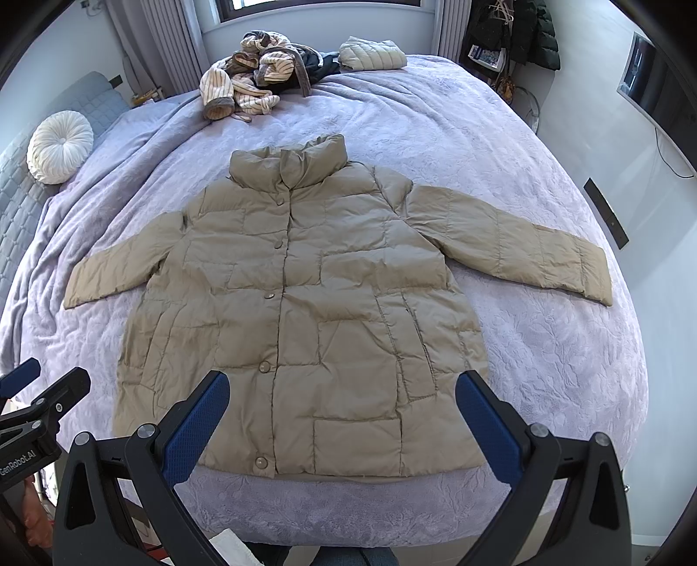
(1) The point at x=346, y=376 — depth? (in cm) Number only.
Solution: 30.9
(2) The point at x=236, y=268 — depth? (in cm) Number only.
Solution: 39.9
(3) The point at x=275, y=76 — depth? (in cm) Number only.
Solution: 65.2
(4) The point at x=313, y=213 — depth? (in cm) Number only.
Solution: 46.2
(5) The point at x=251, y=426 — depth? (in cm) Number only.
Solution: 27.2
